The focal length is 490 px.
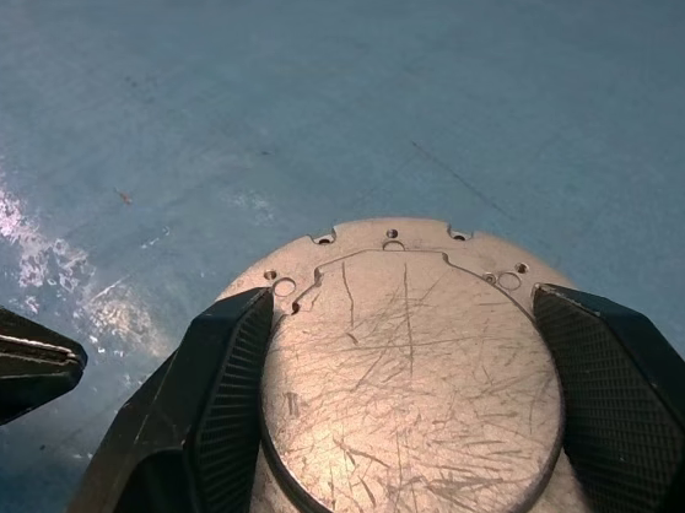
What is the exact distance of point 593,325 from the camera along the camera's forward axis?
79 mm

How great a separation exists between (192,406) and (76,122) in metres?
0.205

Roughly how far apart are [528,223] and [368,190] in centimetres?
6.0

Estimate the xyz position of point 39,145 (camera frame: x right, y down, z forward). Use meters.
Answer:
(-0.133, -0.049, 0.212)

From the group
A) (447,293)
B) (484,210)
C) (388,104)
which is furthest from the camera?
(388,104)

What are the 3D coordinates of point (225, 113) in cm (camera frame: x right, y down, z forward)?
(-5.4, -6.6, 22.3)

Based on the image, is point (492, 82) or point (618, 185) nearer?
point (618, 185)

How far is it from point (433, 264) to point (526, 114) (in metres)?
0.143

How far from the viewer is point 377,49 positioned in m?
0.258

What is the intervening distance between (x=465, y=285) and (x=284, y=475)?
0.052 m

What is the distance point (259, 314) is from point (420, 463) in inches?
1.55

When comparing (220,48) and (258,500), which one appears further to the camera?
(220,48)

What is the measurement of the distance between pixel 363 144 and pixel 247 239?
6.8 centimetres

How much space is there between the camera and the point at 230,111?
0.224 meters

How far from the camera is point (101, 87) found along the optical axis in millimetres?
240

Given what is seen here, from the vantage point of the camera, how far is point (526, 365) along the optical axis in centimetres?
9.0

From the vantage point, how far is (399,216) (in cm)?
18.2

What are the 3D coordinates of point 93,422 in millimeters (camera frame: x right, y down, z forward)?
(-67, 45, 132)

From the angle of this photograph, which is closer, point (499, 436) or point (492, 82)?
point (499, 436)

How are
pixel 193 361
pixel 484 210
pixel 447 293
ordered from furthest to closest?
pixel 484 210 → pixel 447 293 → pixel 193 361

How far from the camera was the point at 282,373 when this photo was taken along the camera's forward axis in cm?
9.2

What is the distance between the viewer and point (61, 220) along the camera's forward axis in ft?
0.598

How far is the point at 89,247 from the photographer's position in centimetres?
17.3
